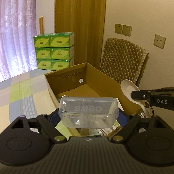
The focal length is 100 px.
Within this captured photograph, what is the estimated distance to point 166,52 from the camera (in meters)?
0.487

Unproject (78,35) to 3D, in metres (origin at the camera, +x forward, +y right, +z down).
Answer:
(0.727, -0.070, -0.413)

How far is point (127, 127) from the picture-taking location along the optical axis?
7.1 cm

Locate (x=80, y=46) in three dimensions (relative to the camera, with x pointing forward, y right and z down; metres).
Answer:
(0.801, -0.053, -0.344)

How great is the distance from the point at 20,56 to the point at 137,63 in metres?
1.449

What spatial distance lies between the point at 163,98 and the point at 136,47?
2.109 feet

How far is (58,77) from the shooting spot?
414 mm

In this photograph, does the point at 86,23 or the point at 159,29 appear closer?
the point at 159,29

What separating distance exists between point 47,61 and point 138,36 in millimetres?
684

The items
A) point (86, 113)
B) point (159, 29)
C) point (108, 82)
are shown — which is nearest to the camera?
point (86, 113)

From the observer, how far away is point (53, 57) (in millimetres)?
582

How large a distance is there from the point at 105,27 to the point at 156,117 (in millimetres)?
955

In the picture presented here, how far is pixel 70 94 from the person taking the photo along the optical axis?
469mm

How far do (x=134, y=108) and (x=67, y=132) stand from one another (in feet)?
0.789

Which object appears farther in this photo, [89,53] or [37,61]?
[89,53]

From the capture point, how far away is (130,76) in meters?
0.721

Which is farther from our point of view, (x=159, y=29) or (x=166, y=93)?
(x=159, y=29)

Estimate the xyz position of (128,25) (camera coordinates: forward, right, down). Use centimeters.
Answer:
(63.1, 32.8, -49.3)

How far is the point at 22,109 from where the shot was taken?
0.373 m

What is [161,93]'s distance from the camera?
0.121 meters

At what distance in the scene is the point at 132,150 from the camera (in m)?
0.046

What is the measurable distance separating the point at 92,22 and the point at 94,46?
0.761ft

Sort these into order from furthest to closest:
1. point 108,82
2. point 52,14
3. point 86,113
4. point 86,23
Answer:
point 86,23, point 52,14, point 108,82, point 86,113
